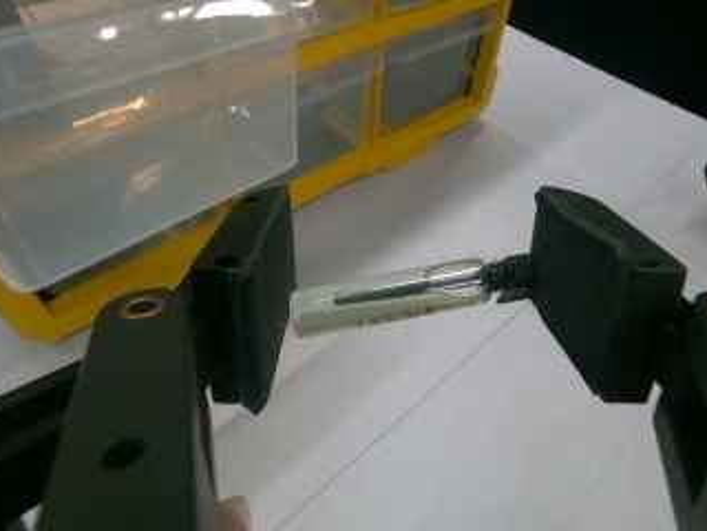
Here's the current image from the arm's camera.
<question>What's the z-distance of pixel <535, 129> from the camera, in centimetres?</question>
<answer>44.4</answer>
<question>How far would I have to move to get from pixel <507, 191> to pixel <650, 164> in a straight line, in centimetres?</question>
<answer>15.0</answer>
<question>Find out if pixel <354, 180> is farther than 23 centimeters from the camera</question>
<answer>yes</answer>
<question>nearer the camera? pixel <507, 191> or pixel <571, 490></question>
<answer>pixel <571, 490></answer>
<question>Is pixel <129, 149> at a shallower depth than pixel <650, 164>?</question>
<answer>yes</answer>
<question>Find the distance between pixel <100, 266> and the camera. I need it in centimetres.</question>
<answer>28.8</answer>
<question>What's the length of the vector from pixel <129, 149> to pixel <100, 266>, in centimetres?</question>
<answer>15.6</answer>
